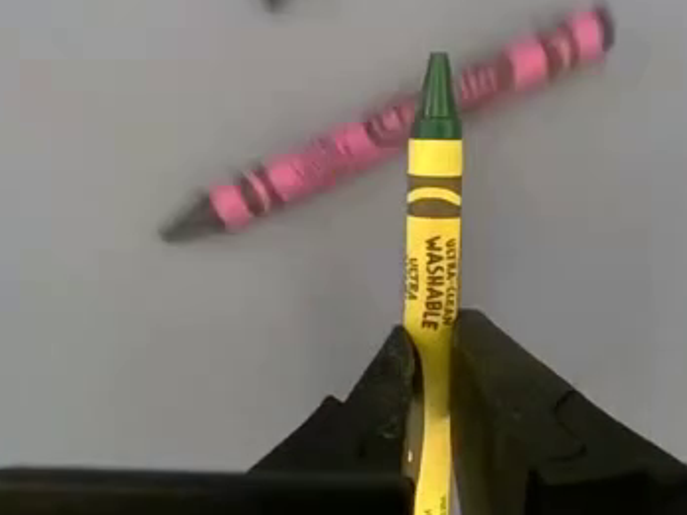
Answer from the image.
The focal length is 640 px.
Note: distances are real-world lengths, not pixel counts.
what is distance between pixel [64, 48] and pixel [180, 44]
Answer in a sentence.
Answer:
Taking depth into account, pixel [64, 48] and pixel [180, 44] are 1.0 inches apart.
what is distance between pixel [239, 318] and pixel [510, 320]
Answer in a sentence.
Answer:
Taking depth into account, pixel [239, 318] and pixel [510, 320] are 2.2 inches apart.
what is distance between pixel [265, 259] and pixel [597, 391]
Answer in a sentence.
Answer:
Taking depth into account, pixel [265, 259] and pixel [597, 391] are 2.8 inches apart.
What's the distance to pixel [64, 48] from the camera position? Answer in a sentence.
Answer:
In this image, the depth of pixel [64, 48] is roughly 5.1 inches.
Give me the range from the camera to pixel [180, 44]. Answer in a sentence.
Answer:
The distance between the camera and pixel [180, 44] comes out to 5.0 inches.
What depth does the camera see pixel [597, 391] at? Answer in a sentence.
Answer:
Pixel [597, 391] sits 5.1 inches from the camera.
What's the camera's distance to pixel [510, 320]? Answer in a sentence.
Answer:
In this image, the depth of pixel [510, 320] is roughly 5.1 inches.
